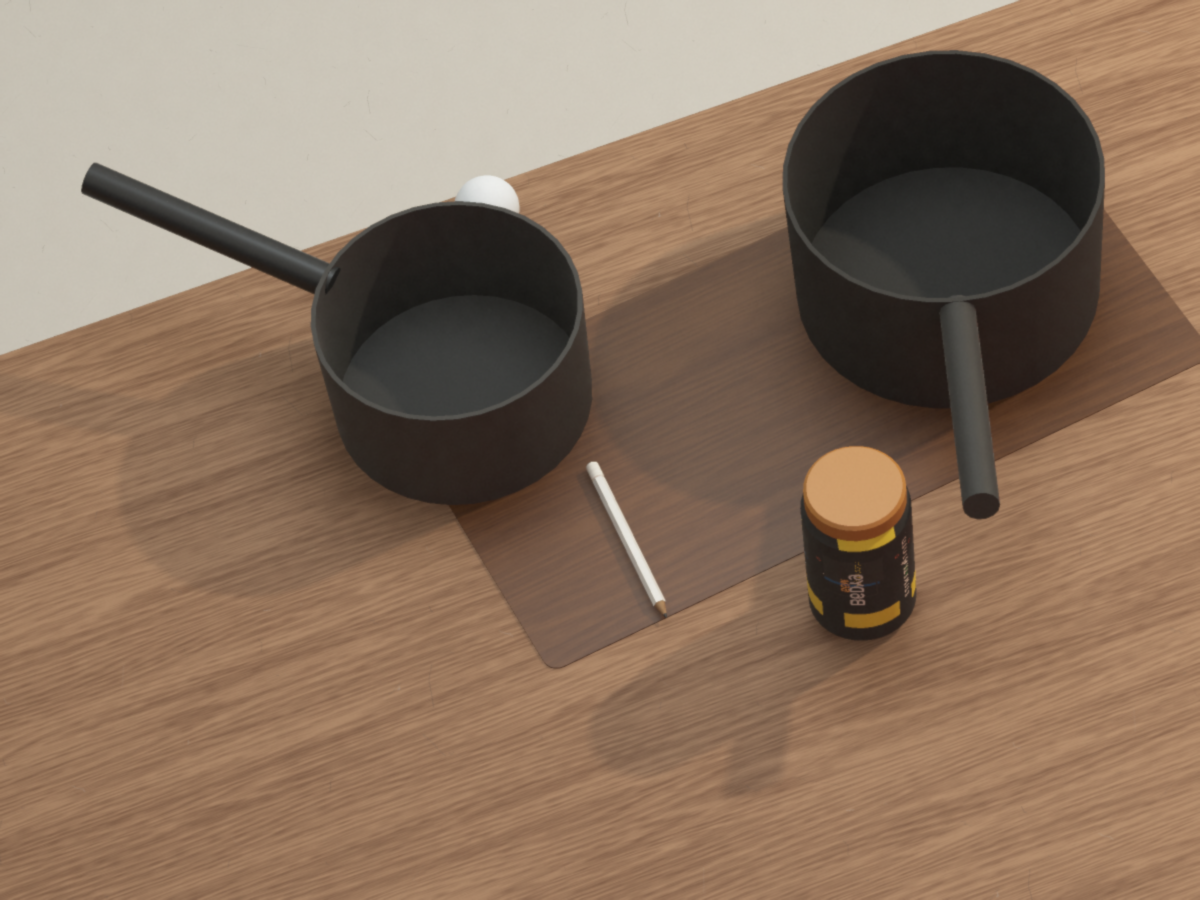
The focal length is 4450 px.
Distance from the spot at pixel [503, 735] to the jar at [858, 543], in m? Leave out the unit.
0.25

Which is closest to the camera between the spot at pixel [306, 233] and the jar at [858, 543]?
jar at [858, 543]

Let me know whether the spot at pixel [337, 683] is farther from the camera than 4 meters.
No.

How far is the pot at [425, 337] to the pencil at [627, 537], in m? Leave out the unit.
0.21

The pot at [425, 337] is how far from the camera, in m? Leave out the unit.
2.86

Pick the farther one: the spot at pixel [1003, 0] or the pencil at [627, 537].
spot at pixel [1003, 0]

Is the spot at pixel [811, 640] in excess of 2 meters from the lens?
Yes.

